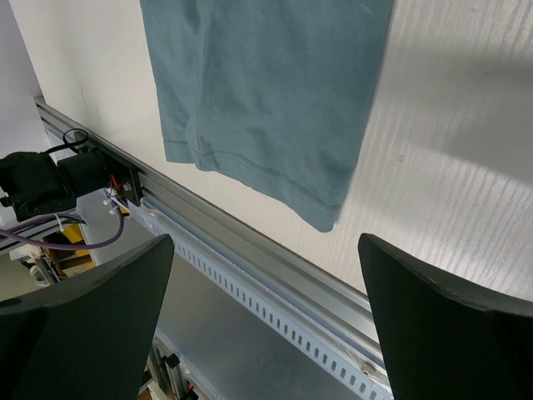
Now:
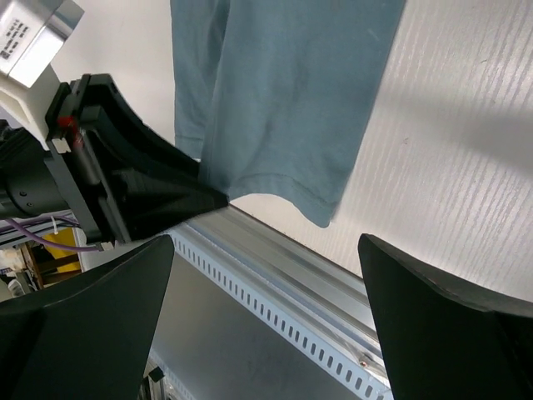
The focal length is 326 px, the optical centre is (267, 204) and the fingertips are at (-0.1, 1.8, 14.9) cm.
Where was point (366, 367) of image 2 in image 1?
[368, 375]
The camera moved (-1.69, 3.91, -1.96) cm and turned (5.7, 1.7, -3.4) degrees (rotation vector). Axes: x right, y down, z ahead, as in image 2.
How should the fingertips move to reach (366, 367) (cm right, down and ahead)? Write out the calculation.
In image 1: (368, 375)
Lens distortion: small
Corrected for the turn = (368, 375) rotated by (-5.7, -1.7, 3.4) degrees = (351, 423)
Shift in y = 423 − 367 = 56 px
Pixels from centre = 423 − 204 = 219 px
Depth = (focal length × move down − pixels from centre × move ahead) / shift = (326 × 3.91 − 219 × (-1.96)) / 56 = (1274.66 − (-429.24)) / 56 = 1703.9 / 56 = 30.4 cm
Right of the camera = (x − centre x) × depth / focal length = (366 − 267) × 30.4 / 326 = 9.2 cm
Down from the camera = (y − centre y) × depth / focal length = (367 − 204) × 30.4 / 326 = 15.2 cm
Offset = (right, down, depth) − fingertips = (9.2, 15.2, 30.4) − (-0.1, 1.8, 14.9) = (9.3, 13.4, 15.5) cm
Is that point where the fingertips would close? no
